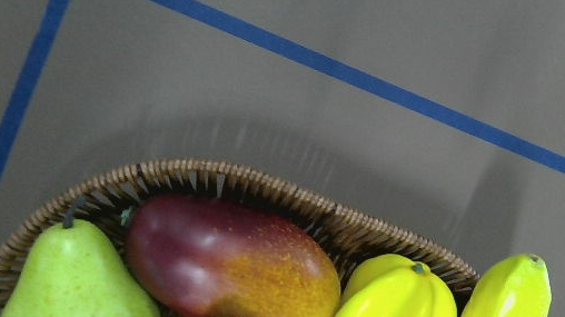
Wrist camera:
the red fruit at <210, 257> width estimate (cm) = 5.5
real length of the red fruit at <210, 257> (cm) = 10.9
the red fruit at <210, 257> distance from viewpoint (cm) = 24.7
